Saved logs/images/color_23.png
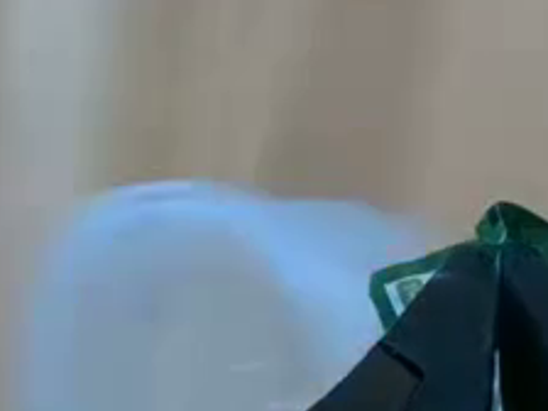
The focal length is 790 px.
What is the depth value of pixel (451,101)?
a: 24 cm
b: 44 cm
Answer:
a
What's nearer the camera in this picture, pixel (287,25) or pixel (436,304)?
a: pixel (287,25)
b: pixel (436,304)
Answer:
b
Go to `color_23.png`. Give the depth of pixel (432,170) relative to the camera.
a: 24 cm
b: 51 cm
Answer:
a
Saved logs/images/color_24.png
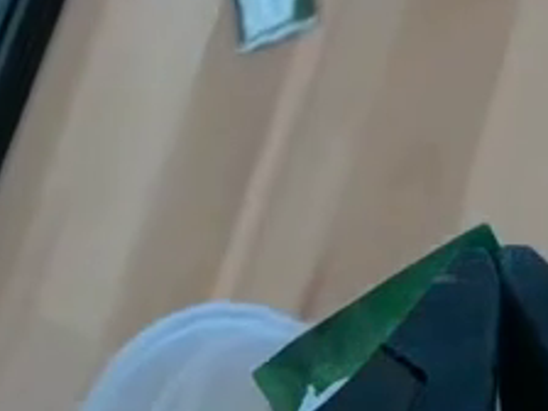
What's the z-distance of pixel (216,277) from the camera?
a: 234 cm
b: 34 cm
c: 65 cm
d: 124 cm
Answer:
b
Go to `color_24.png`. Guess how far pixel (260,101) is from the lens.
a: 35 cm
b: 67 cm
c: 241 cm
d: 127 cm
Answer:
a
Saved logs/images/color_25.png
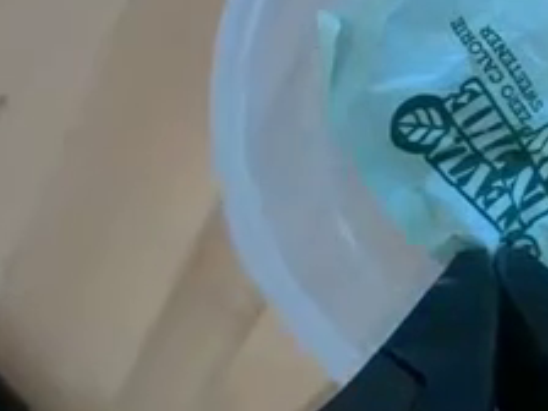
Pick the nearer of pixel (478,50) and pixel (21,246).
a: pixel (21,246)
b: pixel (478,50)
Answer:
b
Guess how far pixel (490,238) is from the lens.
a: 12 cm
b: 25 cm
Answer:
a
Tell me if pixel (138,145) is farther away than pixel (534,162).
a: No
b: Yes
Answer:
b
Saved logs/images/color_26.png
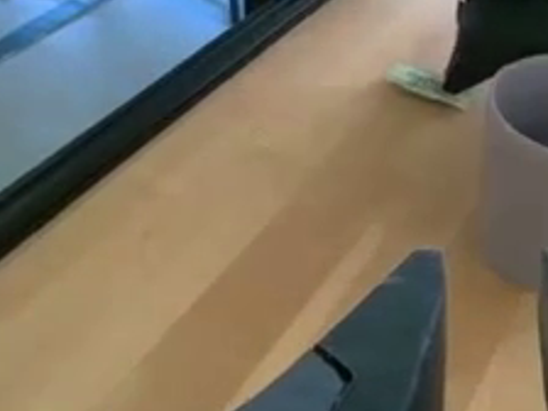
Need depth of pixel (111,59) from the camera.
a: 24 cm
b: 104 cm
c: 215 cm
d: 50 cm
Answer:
c
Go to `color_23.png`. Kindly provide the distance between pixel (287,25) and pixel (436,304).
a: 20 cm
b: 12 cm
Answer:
a
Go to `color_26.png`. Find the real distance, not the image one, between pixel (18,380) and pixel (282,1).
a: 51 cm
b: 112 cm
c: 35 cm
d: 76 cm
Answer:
c
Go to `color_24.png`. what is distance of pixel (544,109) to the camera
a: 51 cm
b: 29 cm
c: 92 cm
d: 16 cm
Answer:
b
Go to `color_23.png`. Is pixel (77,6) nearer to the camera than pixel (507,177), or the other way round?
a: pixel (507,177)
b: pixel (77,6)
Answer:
a
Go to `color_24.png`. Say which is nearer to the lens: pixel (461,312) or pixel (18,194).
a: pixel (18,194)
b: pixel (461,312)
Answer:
b
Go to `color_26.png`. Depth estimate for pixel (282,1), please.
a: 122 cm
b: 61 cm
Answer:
b
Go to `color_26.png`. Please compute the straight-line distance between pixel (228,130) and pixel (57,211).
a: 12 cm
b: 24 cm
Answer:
a
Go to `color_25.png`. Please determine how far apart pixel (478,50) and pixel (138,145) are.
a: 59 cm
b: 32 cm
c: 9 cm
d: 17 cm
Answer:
d
